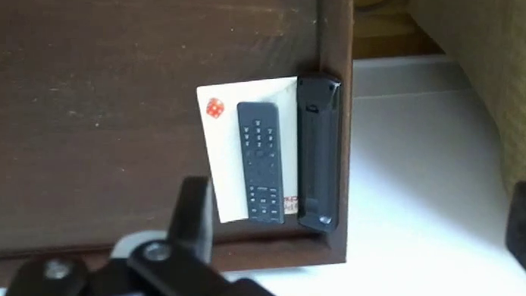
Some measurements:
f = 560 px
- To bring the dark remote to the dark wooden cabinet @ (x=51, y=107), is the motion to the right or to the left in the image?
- left
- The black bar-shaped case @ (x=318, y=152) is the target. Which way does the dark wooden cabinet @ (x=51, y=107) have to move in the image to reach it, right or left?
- right
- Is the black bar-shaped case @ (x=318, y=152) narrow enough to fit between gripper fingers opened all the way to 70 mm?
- yes
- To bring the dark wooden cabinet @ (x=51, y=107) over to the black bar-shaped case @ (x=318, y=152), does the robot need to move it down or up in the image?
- down
